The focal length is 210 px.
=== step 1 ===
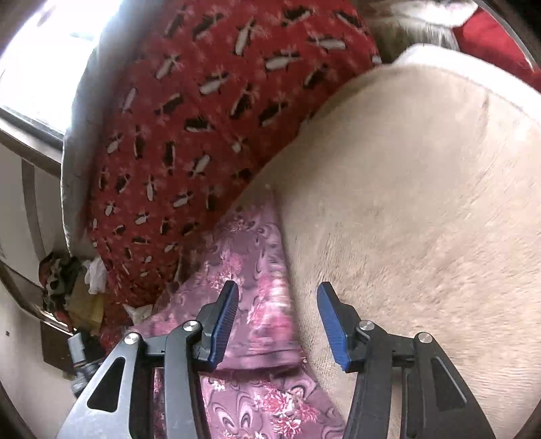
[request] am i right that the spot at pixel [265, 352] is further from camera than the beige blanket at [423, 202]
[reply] Yes
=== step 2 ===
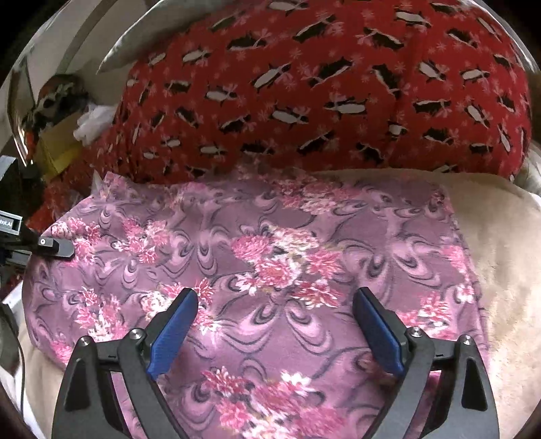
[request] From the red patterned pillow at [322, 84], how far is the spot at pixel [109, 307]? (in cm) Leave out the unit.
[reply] 32.8
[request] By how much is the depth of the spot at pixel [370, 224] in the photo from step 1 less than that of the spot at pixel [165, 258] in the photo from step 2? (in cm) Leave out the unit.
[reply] 4.1
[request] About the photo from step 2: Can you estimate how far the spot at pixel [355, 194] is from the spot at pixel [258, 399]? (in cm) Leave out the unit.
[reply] 15.8
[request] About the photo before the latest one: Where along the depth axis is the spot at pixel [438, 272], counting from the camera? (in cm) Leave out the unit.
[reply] 7.6
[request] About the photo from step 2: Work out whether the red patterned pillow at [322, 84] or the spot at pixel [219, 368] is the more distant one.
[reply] red patterned pillow at [322, 84]
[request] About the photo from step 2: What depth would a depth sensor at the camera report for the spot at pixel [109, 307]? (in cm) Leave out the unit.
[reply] 13.1
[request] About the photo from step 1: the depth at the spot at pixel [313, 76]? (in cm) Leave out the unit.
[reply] 23.6
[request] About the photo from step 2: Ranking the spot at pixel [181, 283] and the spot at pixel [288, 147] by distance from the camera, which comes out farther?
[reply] spot at pixel [288, 147]
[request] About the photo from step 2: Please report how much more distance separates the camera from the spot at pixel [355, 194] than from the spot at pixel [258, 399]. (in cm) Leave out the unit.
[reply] 8.4
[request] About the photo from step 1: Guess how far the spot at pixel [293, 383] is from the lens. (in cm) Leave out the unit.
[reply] 10.2
